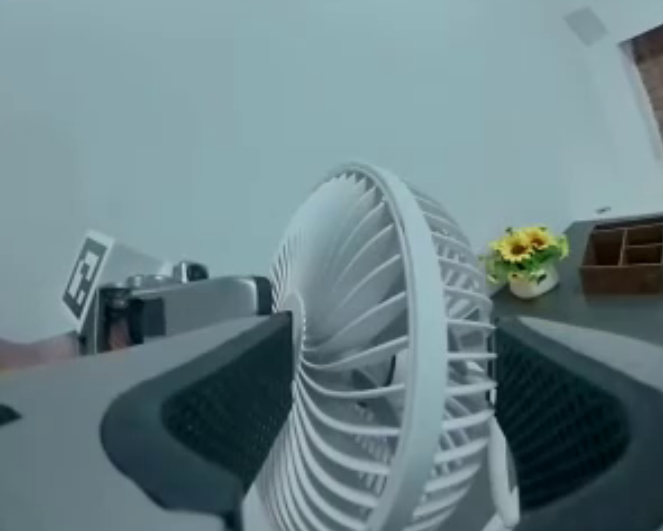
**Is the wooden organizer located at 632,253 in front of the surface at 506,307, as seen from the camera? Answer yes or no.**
Yes

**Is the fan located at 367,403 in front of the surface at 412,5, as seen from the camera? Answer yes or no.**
Yes

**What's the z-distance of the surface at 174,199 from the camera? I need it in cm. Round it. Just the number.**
60

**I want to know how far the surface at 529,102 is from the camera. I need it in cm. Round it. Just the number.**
104

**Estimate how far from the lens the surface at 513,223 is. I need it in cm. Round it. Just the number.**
99

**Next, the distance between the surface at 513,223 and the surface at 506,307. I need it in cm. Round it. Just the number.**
30

